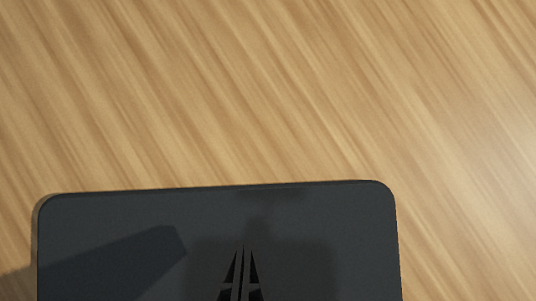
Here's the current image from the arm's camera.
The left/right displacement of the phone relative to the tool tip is 2.1 cm to the left.
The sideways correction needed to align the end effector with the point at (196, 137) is 2.5 cm to the left.
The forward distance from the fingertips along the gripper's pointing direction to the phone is 2.9 cm.
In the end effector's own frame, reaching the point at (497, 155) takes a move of 11.2 cm to the right, 1.2 cm up and 5.2 cm forward.
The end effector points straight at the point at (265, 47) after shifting 0.6 cm to the right and 5.6 cm up.
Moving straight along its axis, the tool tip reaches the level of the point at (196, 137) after 5.7 cm.
